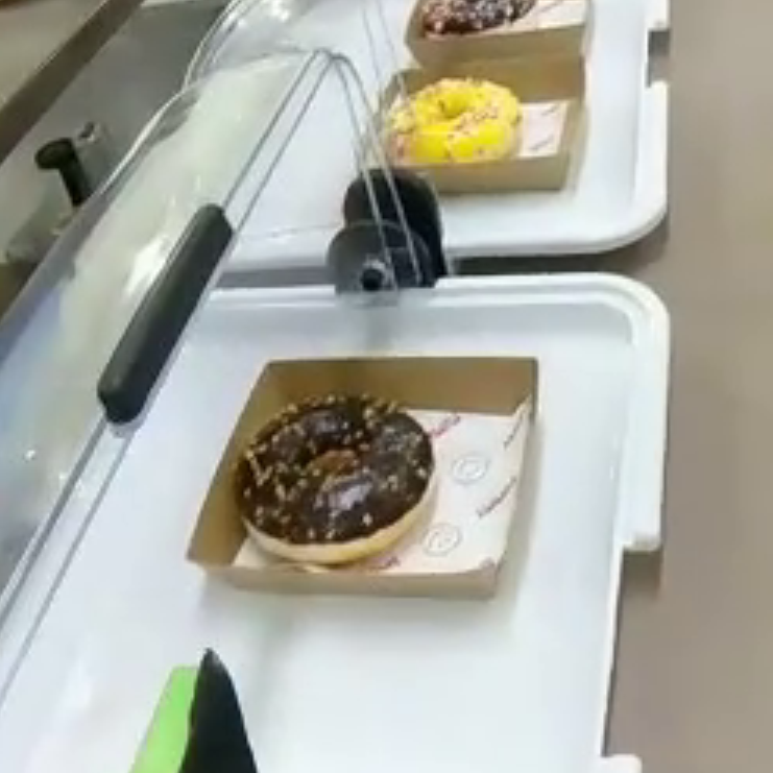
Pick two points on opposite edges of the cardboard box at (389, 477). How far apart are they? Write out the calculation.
Physical size ≈ 14.6 cm
Edge pixels: (214, 477), (530, 477)
Apparent size = 530 - 214 = 316 px
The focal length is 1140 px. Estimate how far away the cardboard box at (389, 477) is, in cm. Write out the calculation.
Depth = focal length × physical size / apparent size = 1140 × 14.6 / 316 = 52.7 cm
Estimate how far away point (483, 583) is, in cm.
46.2
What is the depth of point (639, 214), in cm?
63.4
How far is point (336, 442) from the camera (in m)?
0.528
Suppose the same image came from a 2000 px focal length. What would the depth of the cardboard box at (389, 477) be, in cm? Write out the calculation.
Depth = focal length × physical size / apparent size = 2000 × 14.6 / 316 = 92.4 cm
